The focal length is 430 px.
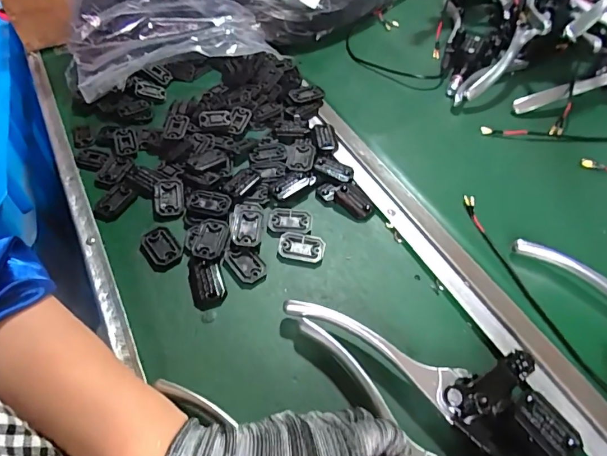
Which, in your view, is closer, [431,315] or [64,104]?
[431,315]

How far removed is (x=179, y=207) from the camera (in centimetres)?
41.4

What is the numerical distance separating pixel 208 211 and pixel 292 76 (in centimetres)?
21.9

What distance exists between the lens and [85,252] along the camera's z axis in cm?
38.2

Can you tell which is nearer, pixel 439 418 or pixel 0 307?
pixel 0 307

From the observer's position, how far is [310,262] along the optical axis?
0.388 meters

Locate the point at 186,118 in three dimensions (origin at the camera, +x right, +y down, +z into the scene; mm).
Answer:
(-130, -121, 473)

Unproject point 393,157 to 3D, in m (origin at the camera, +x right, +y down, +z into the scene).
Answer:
(0.098, -0.077, 0.475)

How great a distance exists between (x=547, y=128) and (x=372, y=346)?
356mm

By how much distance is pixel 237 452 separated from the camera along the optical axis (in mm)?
233

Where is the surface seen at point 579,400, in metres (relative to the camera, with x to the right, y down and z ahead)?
(0.202, 0.126, 0.325)

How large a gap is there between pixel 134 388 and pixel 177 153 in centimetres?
26.4

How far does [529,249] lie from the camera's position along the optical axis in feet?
1.279

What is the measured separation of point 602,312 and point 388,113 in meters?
0.298

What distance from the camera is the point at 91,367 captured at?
0.256m

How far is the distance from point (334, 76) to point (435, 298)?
329 mm

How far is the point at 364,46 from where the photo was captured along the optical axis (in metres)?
0.617

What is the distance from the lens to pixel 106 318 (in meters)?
0.351

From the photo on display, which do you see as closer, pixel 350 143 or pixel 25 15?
pixel 350 143

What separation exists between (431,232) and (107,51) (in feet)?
1.406

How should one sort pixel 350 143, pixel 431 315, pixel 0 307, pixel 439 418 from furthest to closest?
pixel 350 143 > pixel 431 315 > pixel 439 418 > pixel 0 307

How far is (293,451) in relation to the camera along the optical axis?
23.3cm

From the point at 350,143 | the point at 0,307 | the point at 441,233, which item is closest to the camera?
the point at 0,307
